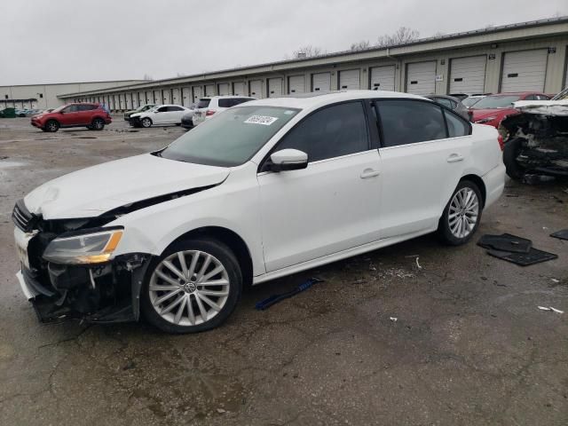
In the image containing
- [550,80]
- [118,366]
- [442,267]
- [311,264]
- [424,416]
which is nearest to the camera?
[424,416]

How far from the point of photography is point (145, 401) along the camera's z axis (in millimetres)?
2611

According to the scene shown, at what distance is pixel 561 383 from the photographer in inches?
107

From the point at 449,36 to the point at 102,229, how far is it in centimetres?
2376

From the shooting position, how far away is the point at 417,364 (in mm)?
2930

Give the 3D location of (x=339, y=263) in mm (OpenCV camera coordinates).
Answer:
(551, 498, 4680)

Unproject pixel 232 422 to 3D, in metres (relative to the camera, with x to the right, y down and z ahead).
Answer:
(-0.27, 1.08, 2.43)

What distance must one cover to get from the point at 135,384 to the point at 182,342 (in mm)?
503

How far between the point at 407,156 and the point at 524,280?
1.52 metres

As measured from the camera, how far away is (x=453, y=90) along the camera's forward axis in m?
24.2

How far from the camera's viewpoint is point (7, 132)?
28.2 m

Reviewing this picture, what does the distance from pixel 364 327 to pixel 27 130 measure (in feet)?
105

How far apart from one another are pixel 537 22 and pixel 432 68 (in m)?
6.07

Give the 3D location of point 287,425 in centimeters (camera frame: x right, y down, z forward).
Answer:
(2, 109, 240)

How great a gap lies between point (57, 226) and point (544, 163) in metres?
7.53

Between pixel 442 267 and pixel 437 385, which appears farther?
pixel 442 267

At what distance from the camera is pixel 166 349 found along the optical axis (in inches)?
124

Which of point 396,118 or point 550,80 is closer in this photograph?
point 396,118

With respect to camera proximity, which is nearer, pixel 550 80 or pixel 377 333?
pixel 377 333

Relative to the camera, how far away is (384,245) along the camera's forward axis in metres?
4.35

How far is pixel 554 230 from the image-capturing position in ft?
18.8

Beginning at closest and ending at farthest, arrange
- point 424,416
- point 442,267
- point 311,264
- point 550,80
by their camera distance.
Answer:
1. point 424,416
2. point 311,264
3. point 442,267
4. point 550,80

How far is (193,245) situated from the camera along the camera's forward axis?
3199 mm
